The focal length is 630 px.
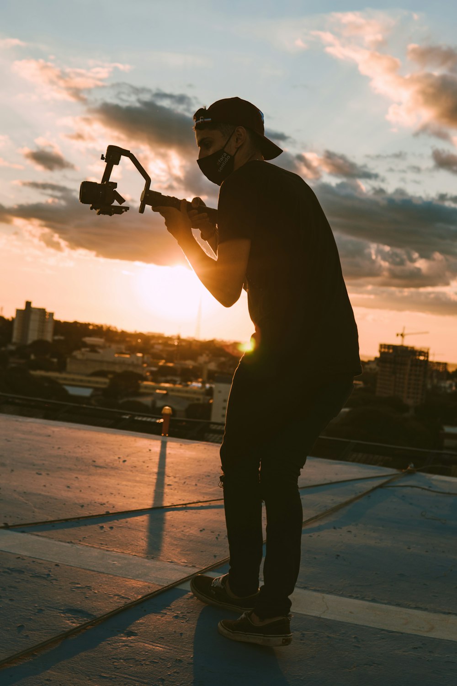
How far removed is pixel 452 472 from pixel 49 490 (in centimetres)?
475

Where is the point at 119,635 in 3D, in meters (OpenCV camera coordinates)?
(-0.30, 0.80, 1.72)

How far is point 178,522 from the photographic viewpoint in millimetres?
3055

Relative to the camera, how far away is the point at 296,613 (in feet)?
6.70

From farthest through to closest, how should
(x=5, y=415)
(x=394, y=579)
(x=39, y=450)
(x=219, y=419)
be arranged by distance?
(x=219, y=419) → (x=5, y=415) → (x=39, y=450) → (x=394, y=579)

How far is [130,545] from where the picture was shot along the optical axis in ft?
8.47

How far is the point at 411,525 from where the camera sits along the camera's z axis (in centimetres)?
357

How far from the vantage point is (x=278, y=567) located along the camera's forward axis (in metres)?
1.79

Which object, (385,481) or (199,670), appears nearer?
(199,670)

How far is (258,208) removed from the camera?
6.02ft

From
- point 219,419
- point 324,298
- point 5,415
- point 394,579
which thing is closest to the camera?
point 324,298

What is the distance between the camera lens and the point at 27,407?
977 cm

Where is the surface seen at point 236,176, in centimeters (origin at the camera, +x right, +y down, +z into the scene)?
(2, -49, 184)

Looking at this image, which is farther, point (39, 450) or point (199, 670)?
point (39, 450)

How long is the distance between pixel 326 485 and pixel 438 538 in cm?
135

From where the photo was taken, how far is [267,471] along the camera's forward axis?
1.86 m

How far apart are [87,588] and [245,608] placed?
1.69 feet

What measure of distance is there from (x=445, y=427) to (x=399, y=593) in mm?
59884

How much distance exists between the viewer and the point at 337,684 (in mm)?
1574

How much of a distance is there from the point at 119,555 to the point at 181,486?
162 cm

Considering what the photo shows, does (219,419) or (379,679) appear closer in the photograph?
(379,679)

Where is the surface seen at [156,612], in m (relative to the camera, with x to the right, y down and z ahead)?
(-0.22, 0.82, 1.90)

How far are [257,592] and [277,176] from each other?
51.7 inches
